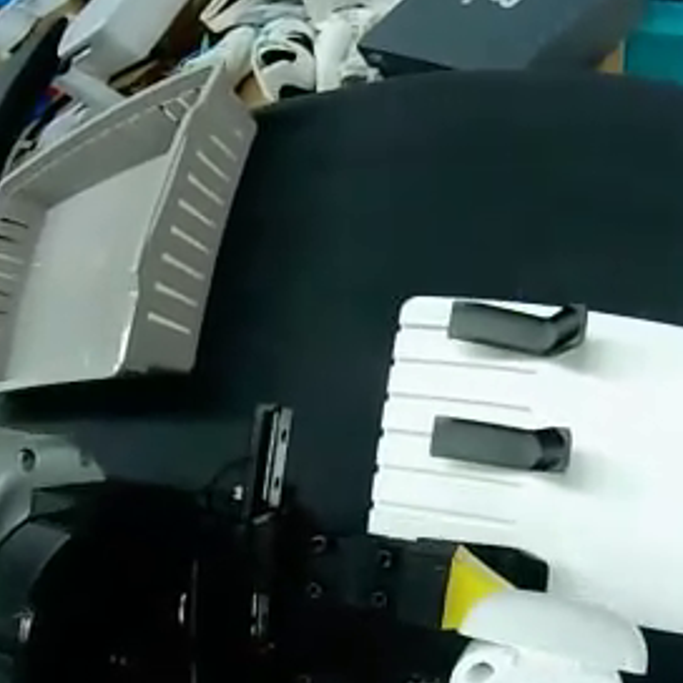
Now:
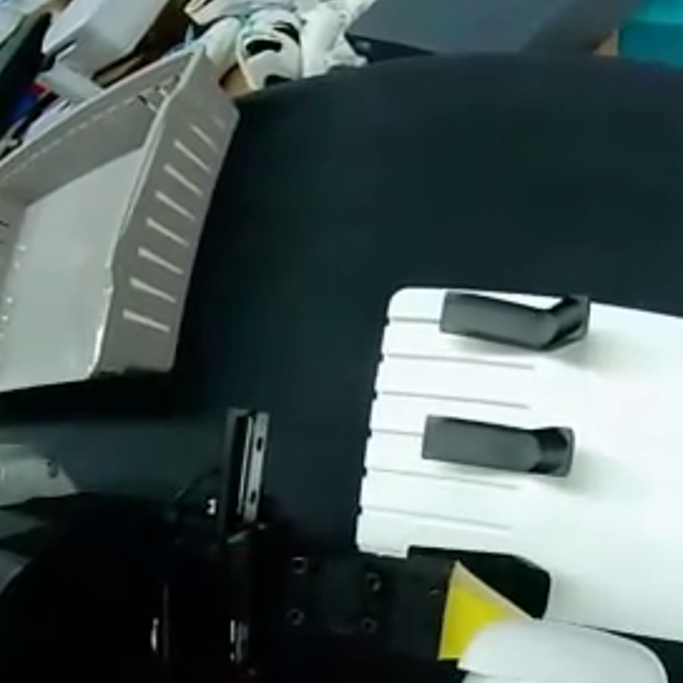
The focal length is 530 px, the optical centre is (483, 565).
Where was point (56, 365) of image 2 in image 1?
[77, 363]
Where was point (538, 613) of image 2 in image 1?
[534, 591]
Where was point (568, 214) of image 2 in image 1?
[570, 227]
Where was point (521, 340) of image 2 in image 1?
[524, 346]
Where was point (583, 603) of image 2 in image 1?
[580, 592]
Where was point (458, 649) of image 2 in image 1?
[459, 618]
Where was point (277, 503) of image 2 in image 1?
[297, 492]
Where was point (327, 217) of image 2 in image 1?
[342, 227]
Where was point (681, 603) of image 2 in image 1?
[674, 595]
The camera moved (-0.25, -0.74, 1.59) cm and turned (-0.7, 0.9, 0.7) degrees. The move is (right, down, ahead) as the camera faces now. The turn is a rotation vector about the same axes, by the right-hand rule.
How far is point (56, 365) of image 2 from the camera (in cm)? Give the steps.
Same point in image 1: (77, 363)
Lens distortion: too large to triangulate
Depth ≈ 21.5 cm
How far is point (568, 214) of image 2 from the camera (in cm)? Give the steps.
Same point in image 1: (570, 227)
Lens distortion: too large to triangulate
Depth ≈ 23.5 cm
